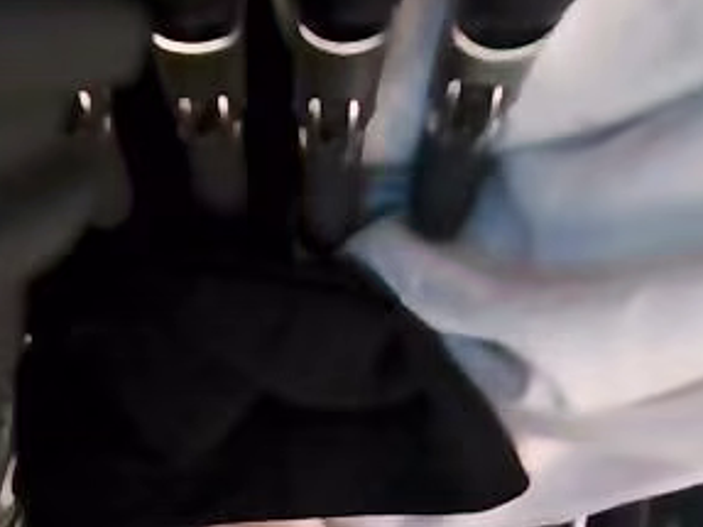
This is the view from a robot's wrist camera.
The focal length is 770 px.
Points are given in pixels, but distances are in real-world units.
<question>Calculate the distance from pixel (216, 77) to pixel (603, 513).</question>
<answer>Roughly 0.134 meters</answer>
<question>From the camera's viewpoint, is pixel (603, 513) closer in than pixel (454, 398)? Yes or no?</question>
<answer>No</answer>
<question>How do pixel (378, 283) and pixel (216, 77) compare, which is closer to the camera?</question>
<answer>Pixel (216, 77)</answer>
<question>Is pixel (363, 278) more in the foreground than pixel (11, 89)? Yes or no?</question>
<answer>No</answer>
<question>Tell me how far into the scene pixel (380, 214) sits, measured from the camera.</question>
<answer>Roughly 0.134 meters</answer>
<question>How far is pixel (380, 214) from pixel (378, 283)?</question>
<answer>Roughly 0.012 meters</answer>
